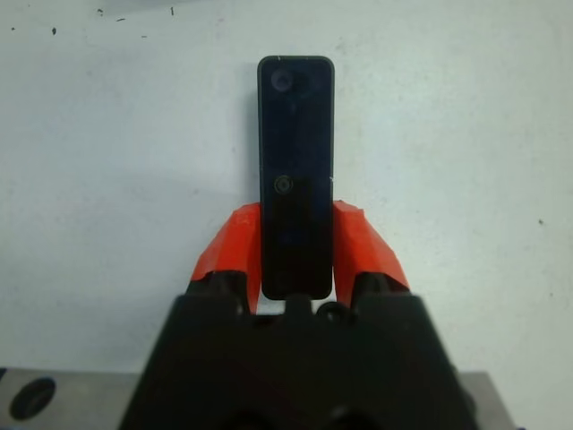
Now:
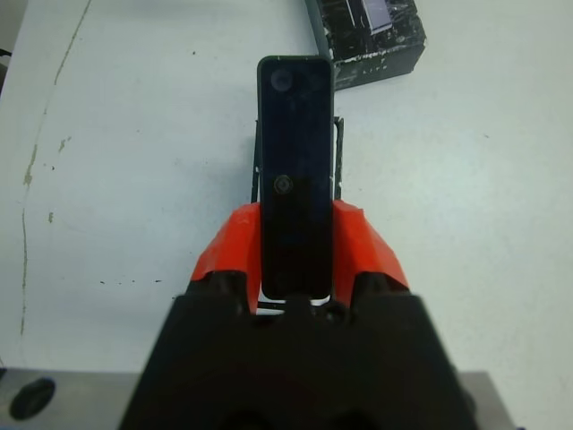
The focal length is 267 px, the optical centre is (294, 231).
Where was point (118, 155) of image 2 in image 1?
out of view
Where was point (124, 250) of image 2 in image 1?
out of view
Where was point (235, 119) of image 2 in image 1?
out of view
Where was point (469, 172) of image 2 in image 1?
out of view
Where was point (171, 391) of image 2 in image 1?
on the gripper
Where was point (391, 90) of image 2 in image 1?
out of view
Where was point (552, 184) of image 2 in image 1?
out of view
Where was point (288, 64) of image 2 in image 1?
moved
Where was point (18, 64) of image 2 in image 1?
out of view
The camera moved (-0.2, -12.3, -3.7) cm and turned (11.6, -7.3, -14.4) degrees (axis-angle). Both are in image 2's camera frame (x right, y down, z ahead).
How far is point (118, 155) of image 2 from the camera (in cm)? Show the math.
Same point in image 1: out of view, so can't triangulate
Depth by eye ~ 17.6 cm
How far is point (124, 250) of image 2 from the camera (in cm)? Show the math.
Same point in image 1: out of view, so can't triangulate
Depth by eye ~ 17.1 cm
